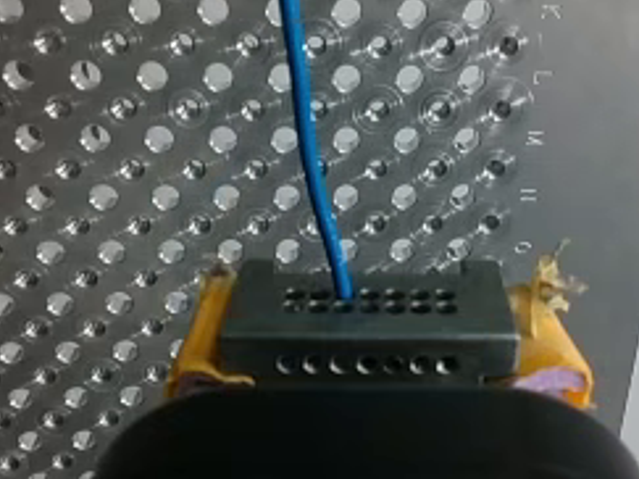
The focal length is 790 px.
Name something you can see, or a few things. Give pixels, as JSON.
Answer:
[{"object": "cable", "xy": [303, 103]}, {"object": "connector", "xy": [358, 330]}]

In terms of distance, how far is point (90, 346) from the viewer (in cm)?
32.1

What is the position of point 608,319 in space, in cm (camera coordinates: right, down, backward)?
(12.1, 3.3, -32.3)

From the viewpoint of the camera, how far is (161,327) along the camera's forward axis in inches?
12.64

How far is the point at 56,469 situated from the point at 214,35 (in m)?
0.199

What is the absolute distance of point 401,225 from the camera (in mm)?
304

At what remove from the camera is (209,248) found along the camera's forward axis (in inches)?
12.16

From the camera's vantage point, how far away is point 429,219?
0.303m

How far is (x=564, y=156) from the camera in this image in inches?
11.54

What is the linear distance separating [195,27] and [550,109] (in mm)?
128

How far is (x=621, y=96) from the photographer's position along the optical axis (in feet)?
0.931

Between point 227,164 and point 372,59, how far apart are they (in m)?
0.065

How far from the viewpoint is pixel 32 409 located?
0.327 meters

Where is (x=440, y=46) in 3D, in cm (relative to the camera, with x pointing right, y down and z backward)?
(4.2, -6.7, -27.4)

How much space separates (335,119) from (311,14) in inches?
1.47
